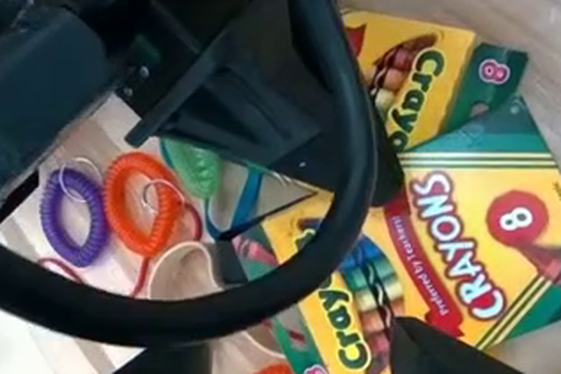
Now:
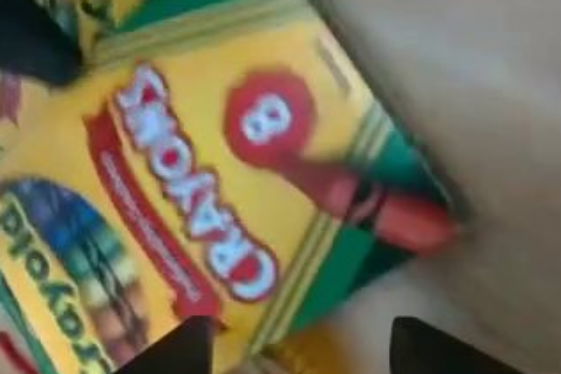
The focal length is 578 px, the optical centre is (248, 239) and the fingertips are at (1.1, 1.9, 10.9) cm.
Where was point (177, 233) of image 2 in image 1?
[440, 272]
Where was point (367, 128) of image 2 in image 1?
out of view
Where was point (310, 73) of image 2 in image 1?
[549, 200]
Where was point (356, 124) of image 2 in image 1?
out of view
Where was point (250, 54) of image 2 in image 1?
[513, 182]
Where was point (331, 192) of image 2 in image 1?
[549, 265]
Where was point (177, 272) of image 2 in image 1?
[434, 295]
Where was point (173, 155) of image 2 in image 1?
[448, 226]
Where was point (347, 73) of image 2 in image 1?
out of view
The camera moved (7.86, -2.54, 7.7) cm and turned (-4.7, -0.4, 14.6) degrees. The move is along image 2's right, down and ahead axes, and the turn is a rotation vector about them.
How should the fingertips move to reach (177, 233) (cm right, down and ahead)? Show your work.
Match in image 1: (440, 272)
Lens distortion: small
Without the rotation = (440, 272) rotated by (4.7, 0.4, -14.6) degrees = (441, 175)
Shift in x = 441 - 177 = 264 px
Pixels from centre = 441 - 248 = 193 px
Depth = (focal length × move right - pixels from centre × move ahead) / shift = (578 × 7.86 - 193 × 7.7) / 264 = (4543.08 - 1486.1) / 264 = 3056.98 / 264 = 11.6 cm
Right of the camera = (x - centre x) × depth / focal length = (177 - 248) × 11.6 / 578 = -1.4 cm
Down from the camera = (y - centre y) × depth / focal length = (233 - 239) × 11.6 / 578 = -0.1 cm
From the fingertips = (right, down, depth) - fingertips = (-1.4, -0.1, 11.6) - (1.1, 1.9, 10.9) = (-2.5, -2.0, 0.7) cm
Between the fingers? maybe
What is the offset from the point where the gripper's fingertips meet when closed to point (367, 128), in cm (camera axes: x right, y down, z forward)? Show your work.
Match in image 1: out of view, so can't triangulate
Depth by eye ≈ 9.8 cm
Right of the camera = (x - centre x) × depth / focal length = (367 - 248) × 9.8 / 578 = 2.0 cm
Down from the camera = (y - centre y) × depth / focal length = (128 - 239) × 9.8 / 578 = -1.9 cm
From the fingertips = (right, down, depth) - fingertips = (2.0, -1.9, 9.8) - (1.1, 1.9, 10.9) = (0.9, -3.8, -1.1) cm
Between the fingers? no
